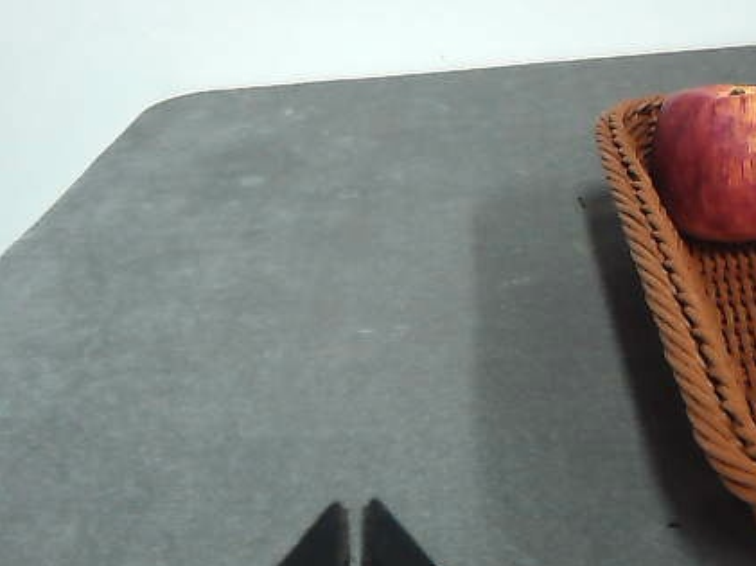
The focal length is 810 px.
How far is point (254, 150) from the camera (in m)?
0.611
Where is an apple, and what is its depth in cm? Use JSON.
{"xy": [735, 148], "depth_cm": 34.4}
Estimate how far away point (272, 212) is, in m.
0.498
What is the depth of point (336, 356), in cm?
36.2
